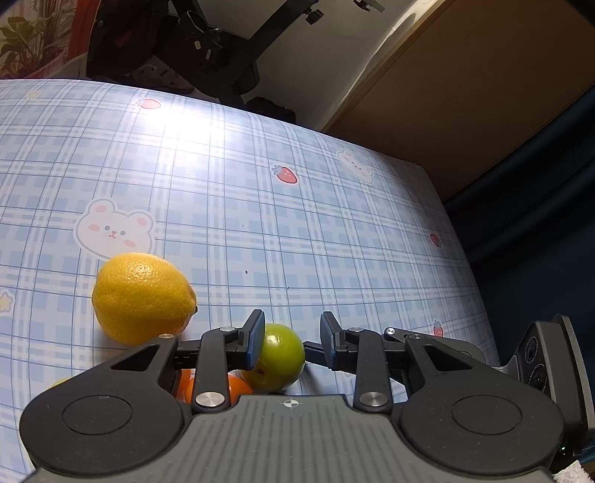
Operator: distance from camera to the checked tablecloth at <298, 230> in centimeters? Leave out the unit.
Robot: 26.0
Operator: distance from camera to the lemon at <143, 297> in centimeters? Leave out the unit.
Robot: 12.2
Operator: distance from camera to point <286, 299> in centimeters? Leave out the unit.
Robot: 22.1
Operator: distance from camera to point <527, 248> in centimeters? Leave out the unit.
Robot: 39.2
Operator: distance from camera to point <447, 362> in centimeters? Leave out the unit.
Robot: 7.4
